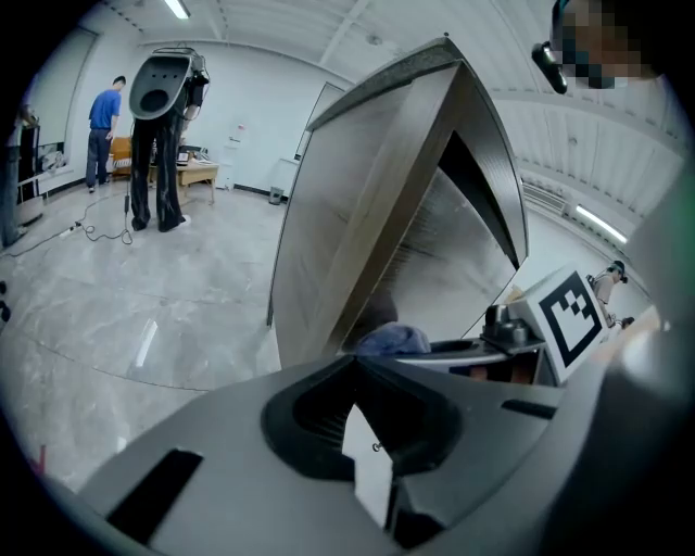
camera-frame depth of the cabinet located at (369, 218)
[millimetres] I'd say 117 mm.
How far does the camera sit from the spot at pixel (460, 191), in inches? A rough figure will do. It's about 4 in away.
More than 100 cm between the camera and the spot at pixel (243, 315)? No.
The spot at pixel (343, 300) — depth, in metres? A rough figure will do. 0.14 m, roughly.
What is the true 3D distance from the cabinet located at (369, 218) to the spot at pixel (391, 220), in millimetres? Best guess: 20 mm.
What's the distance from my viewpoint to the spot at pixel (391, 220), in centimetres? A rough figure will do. The spot at pixel (391, 220) sits about 10 cm away.
